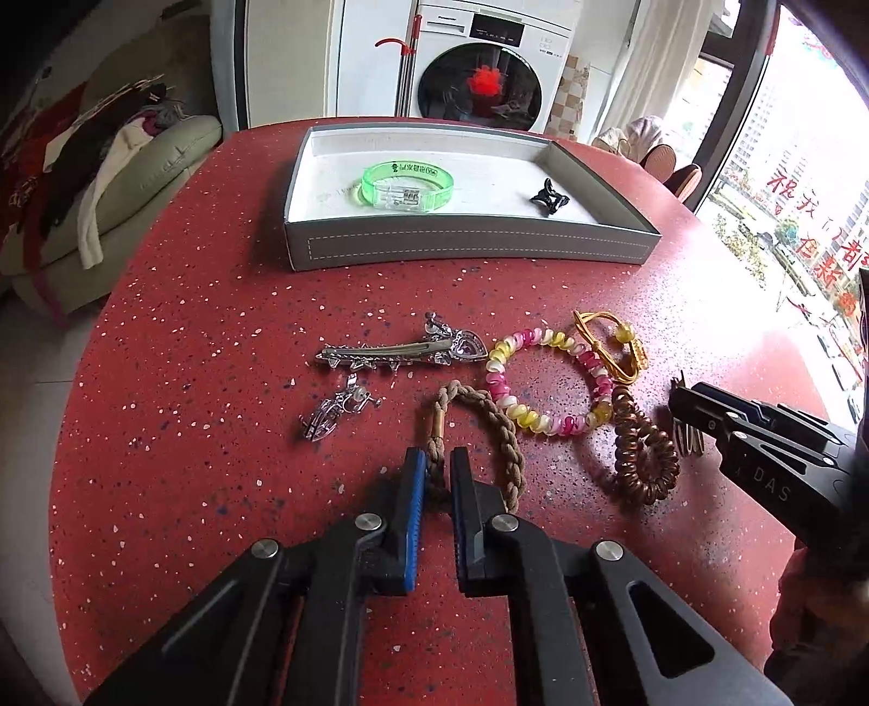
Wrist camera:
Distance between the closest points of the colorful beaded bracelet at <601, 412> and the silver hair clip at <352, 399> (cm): 5
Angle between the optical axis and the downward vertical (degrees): 37
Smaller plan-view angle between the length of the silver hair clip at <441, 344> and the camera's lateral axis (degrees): 12
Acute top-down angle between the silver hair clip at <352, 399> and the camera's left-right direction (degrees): 36
